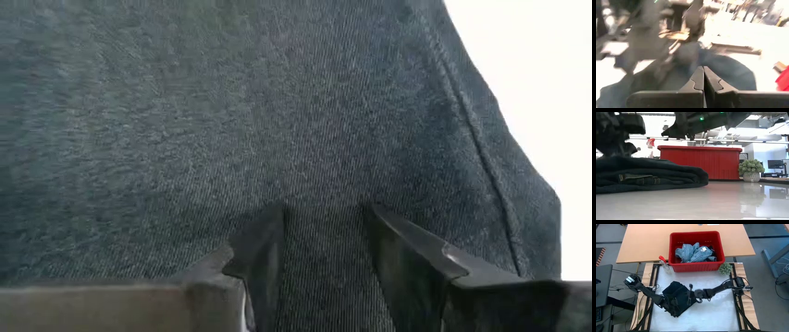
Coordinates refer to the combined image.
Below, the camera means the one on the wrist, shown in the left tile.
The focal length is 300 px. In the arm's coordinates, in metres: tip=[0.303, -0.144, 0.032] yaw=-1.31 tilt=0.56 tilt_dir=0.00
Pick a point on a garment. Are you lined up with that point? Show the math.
Garment: at (319, 230)
Spot straight below the gripper: (323, 221)
Gap right in the image: about -0.002 m
Gap up in the image: about -0.003 m
Image right, in the arm's axes = (cos(yaw), sin(yaw)) = (cos(-1.31), sin(-1.31)) = (0.258, -0.966)
Image up, in the arm's axes = (-sin(yaw), cos(yaw)) = (0.966, 0.258)
Move = gap right * image right + gap up * image up = -0.002 * (0.258, -0.966) + (-0.003) * (0.966, 0.258) = (-0.003, 0.001) m
Goal = tip + move = (0.303, -0.144) + (-0.003, 0.001) = (0.300, -0.143) m
Distance to move = sqrt((-0.003)^2 + 0.001^2) = 0.003 m
Lined up (within 0.02 m)? 0.003 < 0.02, so yes
